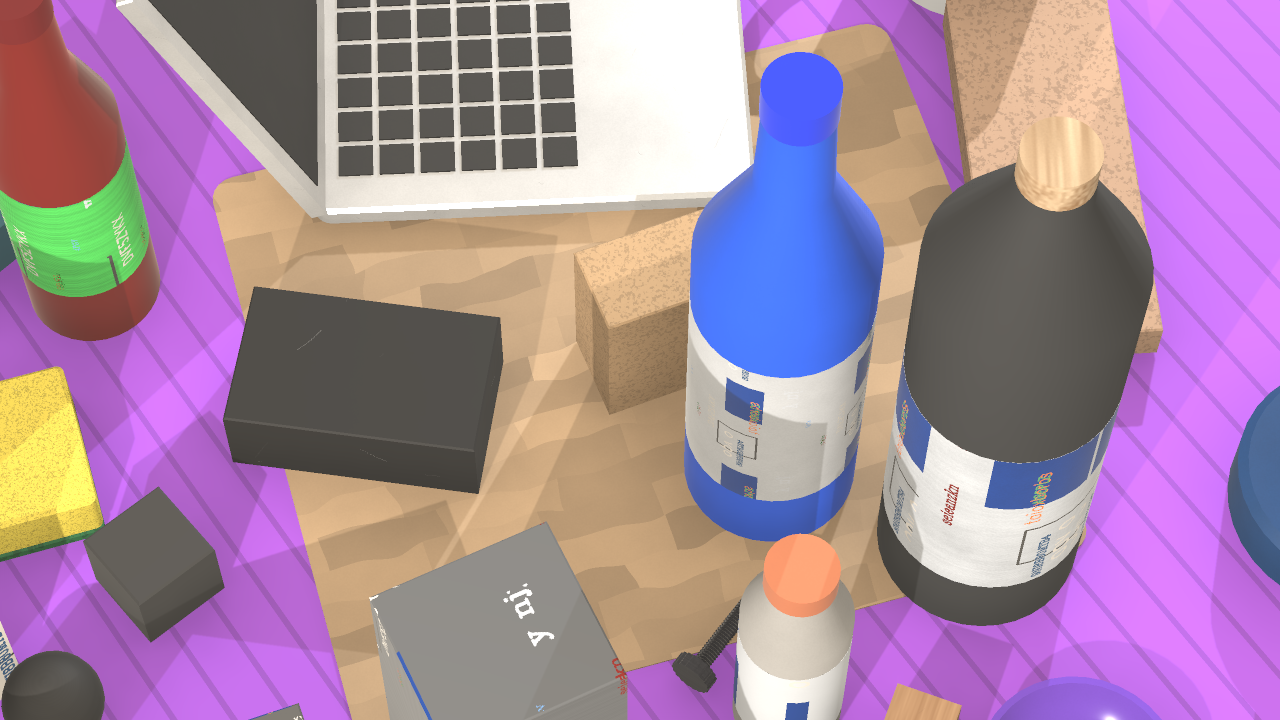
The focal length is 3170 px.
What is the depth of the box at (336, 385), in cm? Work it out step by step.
Actual size ≈ 11.4 cm
Edge pixels: (234, 372), (494, 406)
Apparent size = √((494 − 234)² + (406 − 372)²) = 262 px
Depth = focal length × actual size ÷ apparent size = 3170 × 11.4 ÷ 262 = 137.9 cm
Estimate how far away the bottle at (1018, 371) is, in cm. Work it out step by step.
Actual size ≈ 8.6 cm
Edge pixels: (906, 339), (1120, 401)
Apparent size = √((1120 − 906)² + (401 − 339)²) = 223 px
Depth = focal length × actual size ÷ apparent size = 3170 × 8.6 ÷ 223 = 122.3 cm
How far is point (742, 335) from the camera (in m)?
1.239
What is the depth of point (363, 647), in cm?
136.6
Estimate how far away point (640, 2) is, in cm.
151.6
